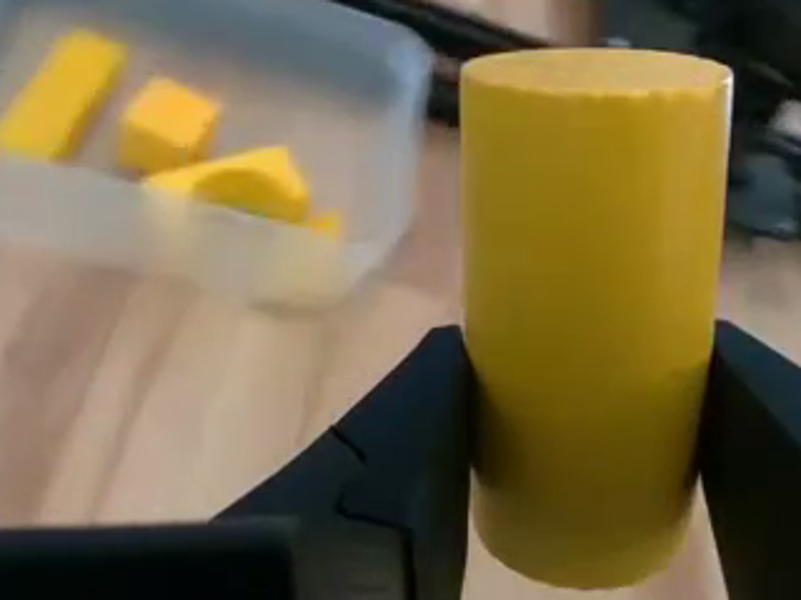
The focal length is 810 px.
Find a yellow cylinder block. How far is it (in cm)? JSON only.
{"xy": [591, 121], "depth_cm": 7.5}
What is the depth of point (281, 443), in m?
0.308
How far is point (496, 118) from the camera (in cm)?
7.9
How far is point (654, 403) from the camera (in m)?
0.086
